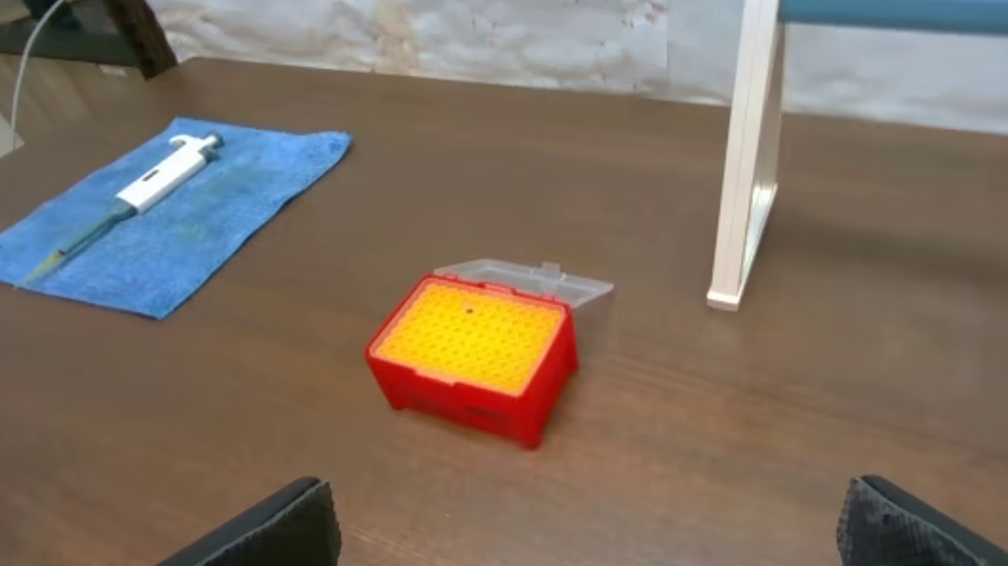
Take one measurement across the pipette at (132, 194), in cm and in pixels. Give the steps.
Physical size ≈ 25.1 cm
Endpoints: (23, 280), (214, 131)
Size in pixels = √((214 − 23)² + (280 − 131)²) = 242 px
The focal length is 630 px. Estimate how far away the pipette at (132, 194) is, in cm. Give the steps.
Depth = focal length × physical size / size in pixels = 630 × 25.1 / 242 = 65.3 cm
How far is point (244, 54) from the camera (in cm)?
97.3
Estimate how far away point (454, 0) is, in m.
0.777
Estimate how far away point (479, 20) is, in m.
0.782
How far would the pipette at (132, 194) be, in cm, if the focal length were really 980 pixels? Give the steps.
Depth = focal length × physical size / size in pixels = 980 × 25.1 / 242 = 101.6 cm
